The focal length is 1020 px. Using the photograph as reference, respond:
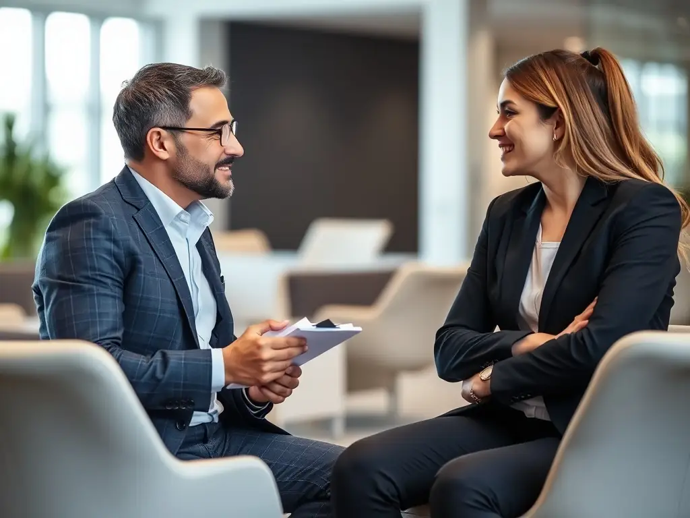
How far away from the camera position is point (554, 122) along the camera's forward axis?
7.06 ft

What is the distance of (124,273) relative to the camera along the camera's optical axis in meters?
1.96

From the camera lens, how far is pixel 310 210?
44.7ft

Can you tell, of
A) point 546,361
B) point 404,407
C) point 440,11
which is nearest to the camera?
point 546,361

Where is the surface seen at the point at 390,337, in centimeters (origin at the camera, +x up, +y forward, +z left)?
(-39, 510, -23)

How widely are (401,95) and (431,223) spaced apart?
4264 millimetres

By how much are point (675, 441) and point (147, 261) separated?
102cm

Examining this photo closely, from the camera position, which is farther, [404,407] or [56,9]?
[56,9]

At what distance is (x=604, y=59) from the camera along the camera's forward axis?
7.04 ft

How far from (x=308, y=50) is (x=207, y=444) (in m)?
11.8

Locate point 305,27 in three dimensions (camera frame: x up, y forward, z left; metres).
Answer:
(3.02, 13.36, 0.51)

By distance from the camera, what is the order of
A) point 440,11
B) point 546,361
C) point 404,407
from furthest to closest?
1. point 440,11
2. point 404,407
3. point 546,361

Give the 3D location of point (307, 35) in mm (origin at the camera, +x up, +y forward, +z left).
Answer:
(2938, 13461, 492)

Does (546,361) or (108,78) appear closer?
(546,361)

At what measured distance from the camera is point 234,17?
11922 mm

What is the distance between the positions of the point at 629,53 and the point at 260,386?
6369 mm

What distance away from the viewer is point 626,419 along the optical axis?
5.49ft

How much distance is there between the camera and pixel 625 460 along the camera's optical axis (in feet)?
5.63

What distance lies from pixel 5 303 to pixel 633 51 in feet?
16.0

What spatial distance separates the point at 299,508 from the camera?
212 centimetres

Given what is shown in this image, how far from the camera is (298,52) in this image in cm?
1345

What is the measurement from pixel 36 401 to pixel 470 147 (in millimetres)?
8862
